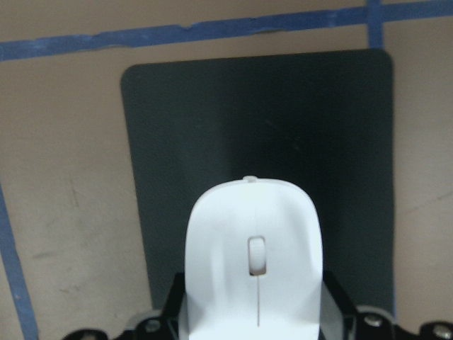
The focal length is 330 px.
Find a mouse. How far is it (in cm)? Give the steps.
Location: (253, 258)
Endpoints: (184, 255), (322, 263)
Size in the image = sqrt((322 - 184)^2 + (263 - 255)^2) = 138 px
Actual size: about 5.9 cm
Depth = focal length * actual size / size in the image = 330 * 5.9 / 138 = 14.1 cm
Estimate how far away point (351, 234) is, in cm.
21.5
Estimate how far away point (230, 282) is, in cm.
13.7
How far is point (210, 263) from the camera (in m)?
0.136
